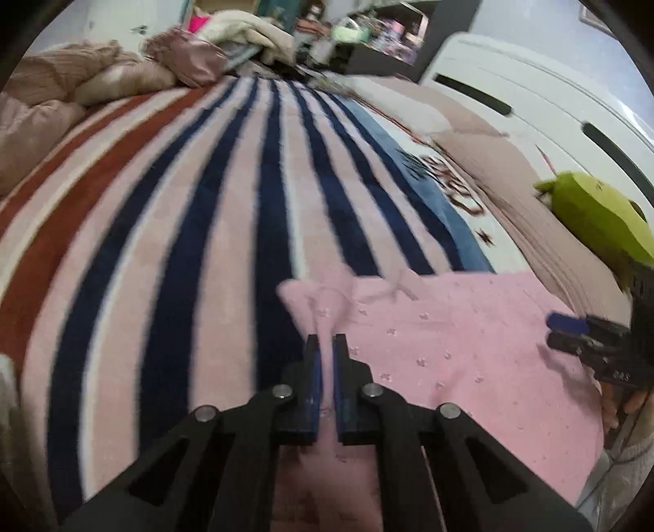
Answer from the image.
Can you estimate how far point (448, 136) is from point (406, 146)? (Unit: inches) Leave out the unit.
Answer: 6.6
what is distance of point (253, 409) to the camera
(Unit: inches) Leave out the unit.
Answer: 2.7
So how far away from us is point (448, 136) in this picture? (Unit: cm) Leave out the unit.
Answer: 55.3
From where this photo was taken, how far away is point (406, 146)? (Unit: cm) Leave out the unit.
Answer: 52.1
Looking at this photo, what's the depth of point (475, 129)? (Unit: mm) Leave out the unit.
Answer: 602
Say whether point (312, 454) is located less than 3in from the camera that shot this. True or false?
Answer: False
